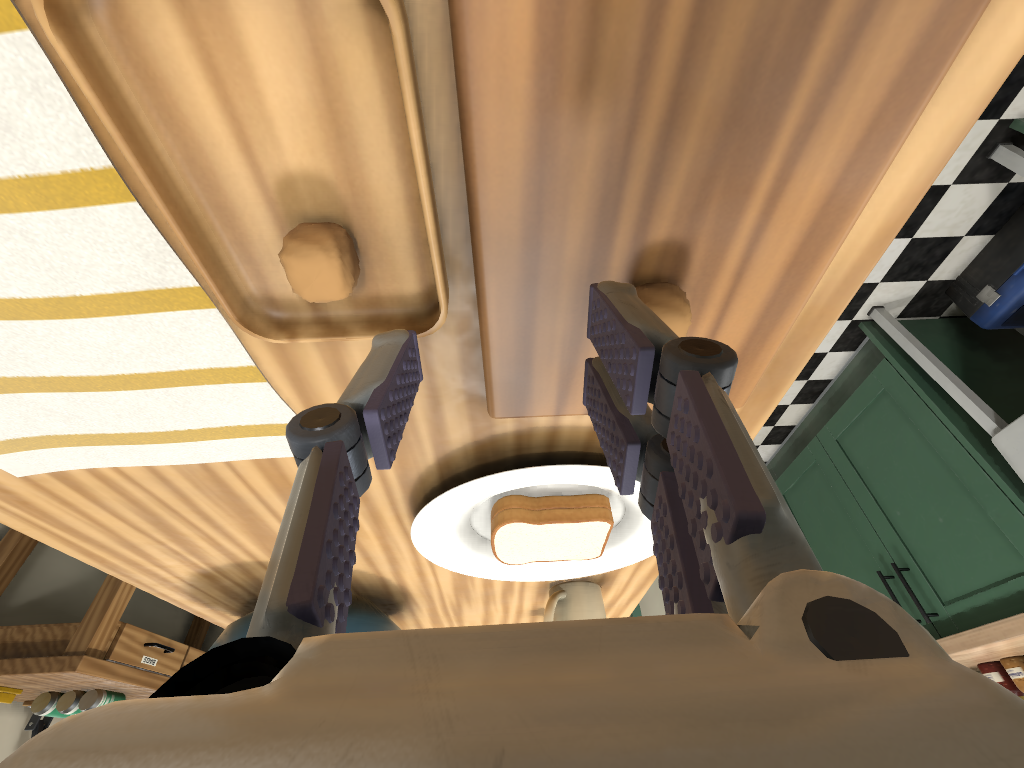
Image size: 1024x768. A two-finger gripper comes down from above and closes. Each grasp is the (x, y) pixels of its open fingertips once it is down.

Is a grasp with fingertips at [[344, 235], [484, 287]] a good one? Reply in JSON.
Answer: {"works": false, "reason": "finger_hits_object"}

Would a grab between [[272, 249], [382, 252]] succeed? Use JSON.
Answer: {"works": true}

